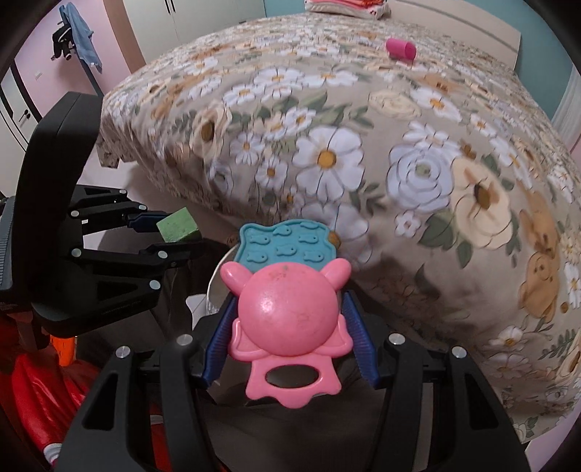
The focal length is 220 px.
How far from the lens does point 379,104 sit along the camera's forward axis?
7.66 inches

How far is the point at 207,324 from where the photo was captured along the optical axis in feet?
0.285

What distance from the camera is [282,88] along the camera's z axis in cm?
23.6

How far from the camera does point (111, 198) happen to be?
13.6 centimetres

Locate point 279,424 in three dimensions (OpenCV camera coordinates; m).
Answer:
(-0.016, 0.208, 0.189)

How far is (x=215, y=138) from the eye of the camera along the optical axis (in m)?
0.256

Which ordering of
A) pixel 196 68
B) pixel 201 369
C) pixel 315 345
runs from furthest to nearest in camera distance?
1. pixel 196 68
2. pixel 315 345
3. pixel 201 369

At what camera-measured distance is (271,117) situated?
222 mm

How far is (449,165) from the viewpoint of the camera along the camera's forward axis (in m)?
0.156

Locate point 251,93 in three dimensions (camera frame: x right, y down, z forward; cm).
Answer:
(-5.6, -19.7, 24.5)

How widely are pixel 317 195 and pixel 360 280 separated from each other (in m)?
0.100

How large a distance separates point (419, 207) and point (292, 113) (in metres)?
0.162

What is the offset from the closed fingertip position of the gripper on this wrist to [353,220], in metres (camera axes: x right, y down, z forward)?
(0.052, -0.055, 0.062)

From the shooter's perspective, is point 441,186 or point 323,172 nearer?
point 441,186

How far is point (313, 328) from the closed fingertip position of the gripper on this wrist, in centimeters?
3.9

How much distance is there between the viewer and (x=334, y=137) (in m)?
0.193

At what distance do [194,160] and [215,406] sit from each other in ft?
1.159

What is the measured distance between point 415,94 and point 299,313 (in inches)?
11.99

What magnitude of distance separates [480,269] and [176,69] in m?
0.716

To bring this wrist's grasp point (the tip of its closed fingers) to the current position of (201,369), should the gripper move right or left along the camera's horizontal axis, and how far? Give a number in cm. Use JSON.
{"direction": "left", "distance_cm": 3.4}

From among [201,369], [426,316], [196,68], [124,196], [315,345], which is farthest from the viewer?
[196,68]

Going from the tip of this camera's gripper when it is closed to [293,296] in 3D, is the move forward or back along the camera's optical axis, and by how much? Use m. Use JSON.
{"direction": "back", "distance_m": 0.034}

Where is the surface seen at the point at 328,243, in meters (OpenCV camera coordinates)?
(0.020, 0.001, 0.126)

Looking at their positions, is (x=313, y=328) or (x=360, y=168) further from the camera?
(x=360, y=168)

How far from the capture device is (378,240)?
18.2 centimetres

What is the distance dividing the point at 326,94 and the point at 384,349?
9.96 inches
